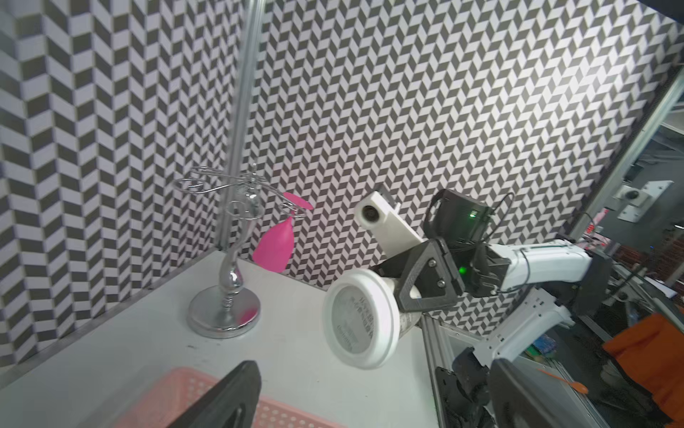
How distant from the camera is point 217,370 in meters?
0.46

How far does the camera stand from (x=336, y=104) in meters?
0.63

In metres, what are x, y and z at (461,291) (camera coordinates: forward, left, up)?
(0.263, -0.108, -0.064)

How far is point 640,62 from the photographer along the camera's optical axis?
1.745ft

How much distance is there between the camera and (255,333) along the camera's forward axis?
1.830 feet

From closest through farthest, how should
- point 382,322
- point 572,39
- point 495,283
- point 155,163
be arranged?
point 382,322
point 495,283
point 155,163
point 572,39

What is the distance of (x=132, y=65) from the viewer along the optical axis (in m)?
0.38

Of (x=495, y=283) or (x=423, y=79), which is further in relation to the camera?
(x=423, y=79)

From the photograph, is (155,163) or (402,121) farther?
(402,121)

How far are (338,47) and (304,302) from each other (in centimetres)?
65.0

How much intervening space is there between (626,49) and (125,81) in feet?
3.22

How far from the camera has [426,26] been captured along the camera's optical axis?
1.815 feet

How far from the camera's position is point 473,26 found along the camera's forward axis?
54.4 cm

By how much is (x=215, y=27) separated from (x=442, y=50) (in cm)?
51.2

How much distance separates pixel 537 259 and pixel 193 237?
0.81 metres

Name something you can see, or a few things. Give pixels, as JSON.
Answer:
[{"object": "chrome glass stand", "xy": [225, 304]}, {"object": "hanging magenta wine glass", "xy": [276, 248]}]

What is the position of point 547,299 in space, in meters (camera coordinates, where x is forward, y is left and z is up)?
(0.455, -0.351, -0.124)

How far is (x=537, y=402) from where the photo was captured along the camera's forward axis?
65 mm
